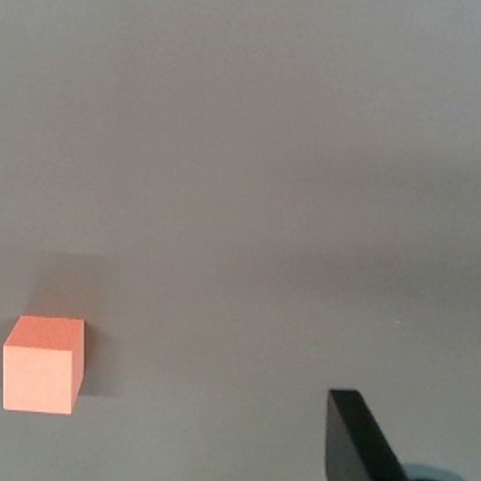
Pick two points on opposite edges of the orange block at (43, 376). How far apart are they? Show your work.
Real size: about 8.3 cm
Endpoints: (43, 317), (43, 410)
Size in pixels = 410 - 317 = 93 px
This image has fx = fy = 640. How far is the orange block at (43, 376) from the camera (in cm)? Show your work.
Distance = focal length * real size / size in pixels = 640 * 8.3 / 93 = 57.1 cm
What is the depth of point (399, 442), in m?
0.63
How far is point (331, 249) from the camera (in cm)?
57.8
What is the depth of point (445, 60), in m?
0.53
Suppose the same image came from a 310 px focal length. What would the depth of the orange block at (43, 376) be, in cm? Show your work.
Distance = focal length * real size / size in pixels = 310 * 8.3 / 93 = 27.7 cm
